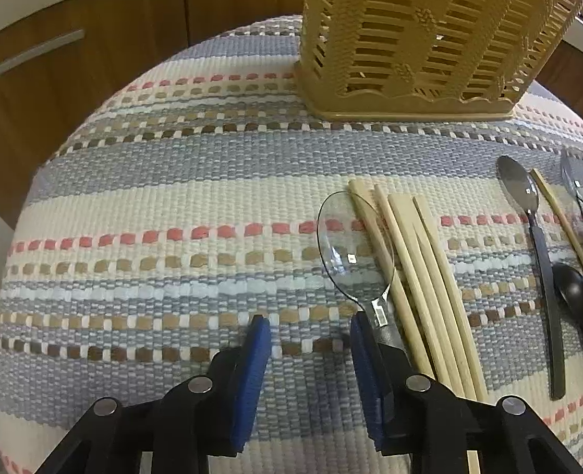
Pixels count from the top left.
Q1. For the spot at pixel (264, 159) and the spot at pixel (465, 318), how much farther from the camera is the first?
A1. The spot at pixel (264, 159) is farther from the camera than the spot at pixel (465, 318) by 1.5 inches.

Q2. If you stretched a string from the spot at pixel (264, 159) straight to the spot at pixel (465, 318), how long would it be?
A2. The distance separating the spot at pixel (264, 159) and the spot at pixel (465, 318) is roughly 5.3 inches.

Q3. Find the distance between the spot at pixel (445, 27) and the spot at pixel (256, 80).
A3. In the real scene, the spot at pixel (445, 27) and the spot at pixel (256, 80) are separated by 5.1 inches, point to point.

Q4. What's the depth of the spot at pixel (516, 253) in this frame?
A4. As far as I can tell, the spot at pixel (516, 253) is 6.2 inches from the camera.

